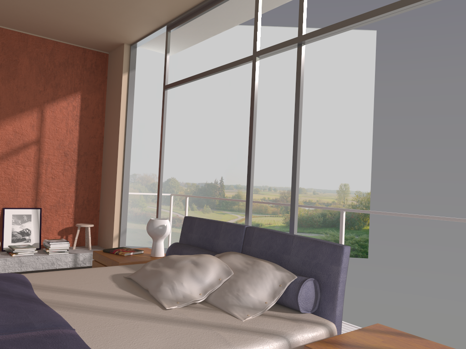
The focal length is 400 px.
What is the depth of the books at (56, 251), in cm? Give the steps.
Edges: (44, 250), (68, 251)
Real span: about 31.6 cm
Span in pixels = sqrt((68 - 44)^2 + (251 - 250)^2) = 24 px
Distance = focal length * real span / span in pixels = 400 * 31.6 / 24 = 526.7 cm
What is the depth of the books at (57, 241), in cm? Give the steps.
Edges: (43, 241), (68, 241)
Real span: about 33.3 cm
Span in pixels = 68 - 43 = 25 px
Distance = focal length * real span / span in pixels = 400 * 33.3 / 25 = 532.8 cm
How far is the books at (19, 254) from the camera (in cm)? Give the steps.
Edges: (6, 252), (34, 253)
Real span: about 34.6 cm
Span in pixels = sqrt((34 - 6)^2 + (253 - 252)^2) = 28 px
Distance = focal length * real span / span in pixels = 400 * 34.6 / 28 = 494.3 cm
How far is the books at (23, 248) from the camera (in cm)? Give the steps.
Edges: (10, 249), (35, 247)
Real span: about 31.6 cm
Span in pixels = sqrt((35 - 10)^2 + (249 - 247)^2) = 25 px
Distance = focal length * real span / span in pixels = 400 * 31.6 / 25 = 505.6 cm
